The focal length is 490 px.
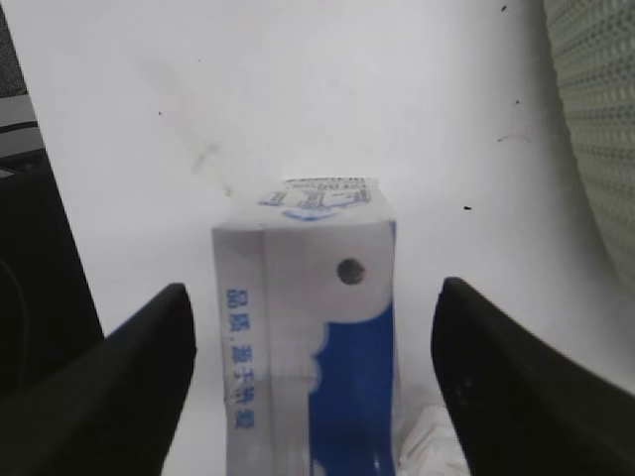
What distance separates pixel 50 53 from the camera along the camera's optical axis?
213 millimetres

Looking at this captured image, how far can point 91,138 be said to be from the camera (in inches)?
8.51

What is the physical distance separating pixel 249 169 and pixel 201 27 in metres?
0.062

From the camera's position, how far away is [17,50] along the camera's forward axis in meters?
0.215

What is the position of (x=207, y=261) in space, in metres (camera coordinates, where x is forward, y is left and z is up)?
(0.217, 0.050, -0.018)

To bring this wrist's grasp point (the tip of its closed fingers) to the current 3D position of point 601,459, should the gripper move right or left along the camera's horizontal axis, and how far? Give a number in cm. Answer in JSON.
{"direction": "right", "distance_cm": 3.3}

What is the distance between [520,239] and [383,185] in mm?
60

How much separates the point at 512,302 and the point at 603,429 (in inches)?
5.85

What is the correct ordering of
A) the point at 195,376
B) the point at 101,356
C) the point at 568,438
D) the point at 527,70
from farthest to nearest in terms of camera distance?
the point at 195,376 > the point at 527,70 > the point at 101,356 > the point at 568,438

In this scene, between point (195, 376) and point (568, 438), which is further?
point (195, 376)

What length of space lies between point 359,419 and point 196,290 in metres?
0.130

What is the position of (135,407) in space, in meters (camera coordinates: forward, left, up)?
(0.087, 0.033, -0.033)

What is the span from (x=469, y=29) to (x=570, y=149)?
0.204 ft

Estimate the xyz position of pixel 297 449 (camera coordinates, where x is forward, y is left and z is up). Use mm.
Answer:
(108, 5, -51)

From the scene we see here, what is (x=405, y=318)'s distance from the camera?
0.210 m

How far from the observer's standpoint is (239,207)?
212 millimetres

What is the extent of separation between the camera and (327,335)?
0.104m

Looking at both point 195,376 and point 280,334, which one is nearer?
point 280,334

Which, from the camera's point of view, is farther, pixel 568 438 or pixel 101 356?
pixel 101 356

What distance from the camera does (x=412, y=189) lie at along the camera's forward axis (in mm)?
204

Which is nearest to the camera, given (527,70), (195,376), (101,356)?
(101,356)

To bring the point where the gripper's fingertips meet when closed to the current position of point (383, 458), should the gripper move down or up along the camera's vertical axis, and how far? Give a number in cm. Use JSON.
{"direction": "down", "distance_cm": 2.7}

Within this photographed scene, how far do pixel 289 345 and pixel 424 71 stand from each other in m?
0.136

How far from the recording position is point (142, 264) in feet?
0.722

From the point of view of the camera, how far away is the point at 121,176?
0.710 feet

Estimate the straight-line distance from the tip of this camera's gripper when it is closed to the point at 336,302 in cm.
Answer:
2.1

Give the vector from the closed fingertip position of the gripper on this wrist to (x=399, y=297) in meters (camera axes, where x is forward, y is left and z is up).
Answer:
(0.089, -0.035, -0.008)
